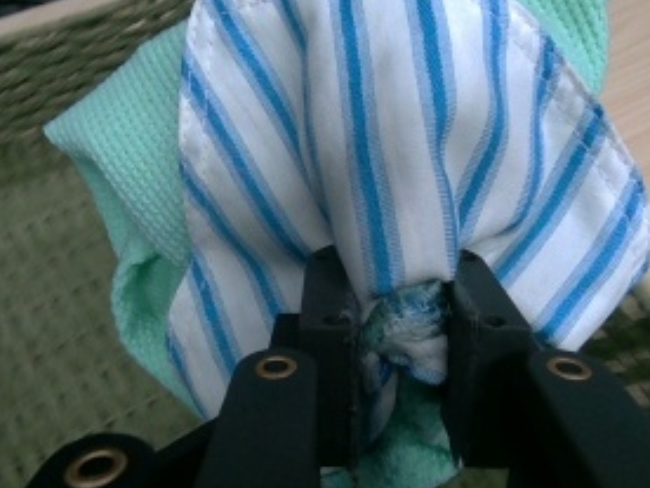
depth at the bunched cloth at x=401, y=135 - 3.4 in
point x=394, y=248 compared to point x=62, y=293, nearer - point x=394, y=248
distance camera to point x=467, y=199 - 3.8 in
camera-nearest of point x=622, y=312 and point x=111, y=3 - point x=622, y=312
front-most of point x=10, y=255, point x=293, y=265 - point x=293, y=265
